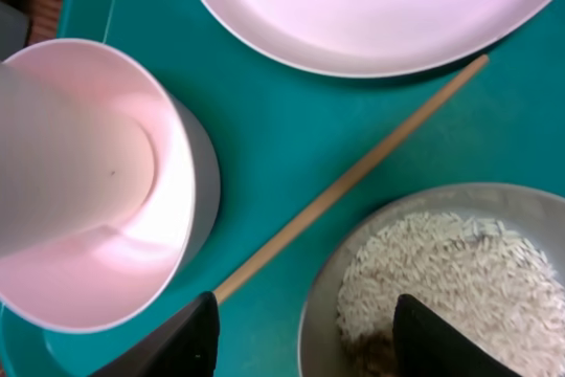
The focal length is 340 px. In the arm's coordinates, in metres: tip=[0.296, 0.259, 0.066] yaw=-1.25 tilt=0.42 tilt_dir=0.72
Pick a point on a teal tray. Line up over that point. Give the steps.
Teal tray: at (539, 127)
Where the gripper would land: (325, 263)
Gap right in the image ≈ 0.089 m
Gap up in the image ≈ 0.058 m
Image right, in the arm's axes = (cos(yaw), sin(yaw)) = (cos(-1.25), sin(-1.25)) = (0.315, -0.949)
Image up, in the arm's axes = (-sin(yaw), cos(yaw)) = (0.949, 0.315)
Move = gap right × image right + gap up × image up = 0.089 × (0.315, -0.949) + 0.058 × (0.949, 0.315) = (0.083, -0.066) m
New position = tip + move = (0.296, 0.259) + (0.083, -0.066) = (0.379, 0.193) m
Distance to move = √(0.083² + (-0.066)²) = 0.106 m
Lined up to begin with (within 0.02 m)? 0.106 ≥ 0.02, so no
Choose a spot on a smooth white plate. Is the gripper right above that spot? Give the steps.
Smooth white plate: at (347, 38)
Where the gripper would land: (325, 263)
Gap right in the image ≈ 0.008 m
Gap up in the image ≈ 0.097 m
Image right, in the arm's axes = (cos(yaw), sin(yaw)) = (cos(-1.25), sin(-1.25)) = (0.315, -0.949)
Image up, in the arm's axes = (-sin(yaw), cos(yaw)) = (0.949, 0.315)
Move = gap right × image right + gap up × image up = 0.008 × (0.315, -0.949) + 0.097 × (0.949, 0.315) = (0.095, 0.023) m
New position = tip + move = (0.296, 0.259) + (0.095, 0.023) = (0.391, 0.282) m
Distance to move = √(0.095² + 0.023²) = 0.098 m
Lined up (within 0.02 m)? 0.098 ≥ 0.02, so no
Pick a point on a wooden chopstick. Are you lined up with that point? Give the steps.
Wooden chopstick: at (385, 147)
Where the gripper would land: (325, 263)
Gap right in the image ≈ 0.025 m
Gap up in the image ≈ 0.050 m
Image right, in the arm's axes = (cos(yaw), sin(yaw)) = (cos(-1.25), sin(-1.25)) = (0.315, -0.949)
Image up, in the arm's axes = (-sin(yaw), cos(yaw)) = (0.949, 0.315)
Move = gap right × image right + gap up × image up = 0.025 × (0.315, -0.949) + 0.050 × (0.949, 0.315) = (0.055, -0.008) m
New position = tip + move = (0.296, 0.259) + (0.055, -0.008) = (0.351, 0.251) m
Distance to move = √(0.055² + (-0.008)²) = 0.056 m
Lined up (within 0.02 m)? 0.056 ≥ 0.02, so no
